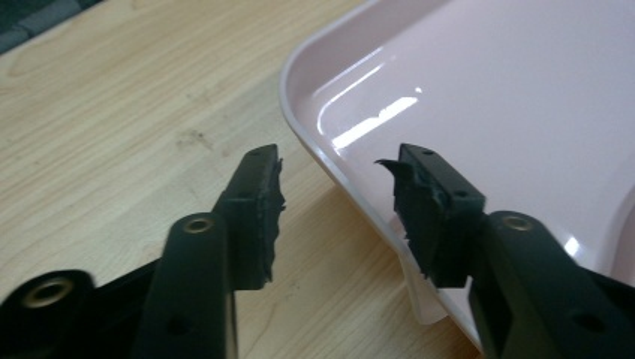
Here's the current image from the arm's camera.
What distance is the spot at (283, 156) from the camera at? Answer in a sentence.
Answer:
From where the picture was taken, the spot at (283, 156) is about 0.220 meters away.
the depth at the spot at (63, 278)? Answer in a sentence.
Answer:
The camera sees the spot at (63, 278) at a depth of 0.063 meters.
Which one is deeper in the image, the spot at (41, 109) or the spot at (244, 228)? Answer in a sentence.
Answer:
Of the spot at (244, 228) and the spot at (41, 109), the one sitting further away is the spot at (41, 109).
What distance separates the spot at (149, 181) from the camera? Answer in a sentence.
Answer:
The distance between the lens and the spot at (149, 181) is 0.207 meters.
